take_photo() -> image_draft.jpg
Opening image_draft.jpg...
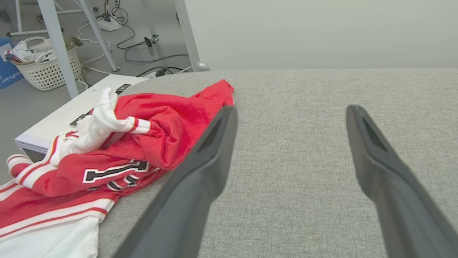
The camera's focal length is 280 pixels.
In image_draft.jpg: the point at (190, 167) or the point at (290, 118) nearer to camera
the point at (190, 167)
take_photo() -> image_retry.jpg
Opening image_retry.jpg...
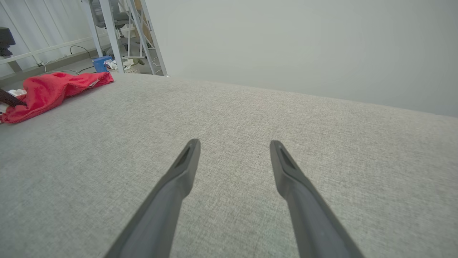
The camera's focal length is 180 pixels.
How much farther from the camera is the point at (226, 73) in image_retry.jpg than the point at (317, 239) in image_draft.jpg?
36.6 cm
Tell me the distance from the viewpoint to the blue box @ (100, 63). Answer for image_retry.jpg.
approx. 144.6 cm
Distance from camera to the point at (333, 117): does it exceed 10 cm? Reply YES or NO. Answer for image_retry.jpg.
YES
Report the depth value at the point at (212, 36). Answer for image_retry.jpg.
approx. 54.2 cm
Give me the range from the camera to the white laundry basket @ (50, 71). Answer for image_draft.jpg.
approx. 126.9 cm
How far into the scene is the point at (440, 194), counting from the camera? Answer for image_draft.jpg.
approx. 22.4 cm
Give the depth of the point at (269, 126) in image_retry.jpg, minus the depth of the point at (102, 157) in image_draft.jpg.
-8.9 cm
